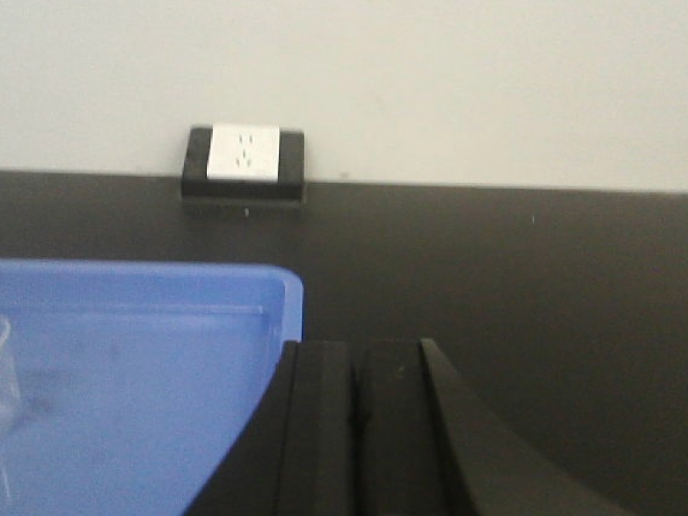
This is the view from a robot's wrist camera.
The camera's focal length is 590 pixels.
Q1. Depth to the surface at column 143, row 135, please. Use a full sentence.
A1. The depth of the surface at column 143, row 135 is 31 inches.

Q2. Who is nearer to the camera, the surface at column 375, row 419 or the surface at column 208, row 43? Use a full sentence.
A2. When the surface at column 375, row 419 and the surface at column 208, row 43 are compared by distance to the camera, the closer is the surface at column 375, row 419.

Q3. Does the surface at column 434, row 280 lie farther from the camera than the surface at column 624, row 188? Reply YES or NO.
A3. NO

Q4. Between the surface at column 398, row 149 and the surface at column 215, row 411, which is at greater depth? Use a full sentence.
A4. Of the two, the surface at column 398, row 149 and the surface at column 215, row 411, the farther is the surface at column 398, row 149.

Q5. What is the Euclidean distance between the surface at column 208, row 43 and the surface at column 215, row 411? Use a full sentence.
A5. The 3D distance between the surface at column 208, row 43 and the surface at column 215, row 411 comes to 20 inches.

Q6. How far would I have to move to get from the surface at column 143, row 135 to the surface at column 624, row 188 in a straight line? Use a full sentence.
A6. The distance of the surface at column 143, row 135 from the surface at column 624, row 188 is about 26 inches.

Q7. distance the surface at column 434, row 280 and the surface at column 375, row 419
Use a full sentence.
A7. Going straight from the surface at column 434, row 280 to the surface at column 375, row 419 covers 19 inches.

